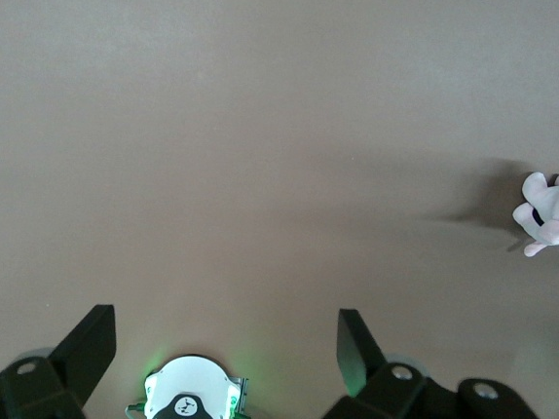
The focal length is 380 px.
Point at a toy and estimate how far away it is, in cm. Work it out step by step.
Position in the image: (536, 214)
Opposite edges: (535, 172), (535, 253)
Apparent size = 253 - 172 = 81 px
Actual size ~ 13.3 cm
Depth = focal length * actual size / apparent size = 380 * 13.3 / 81 = 62.4 cm
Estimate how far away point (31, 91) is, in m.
0.587
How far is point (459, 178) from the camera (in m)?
0.605
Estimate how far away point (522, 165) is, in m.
0.597
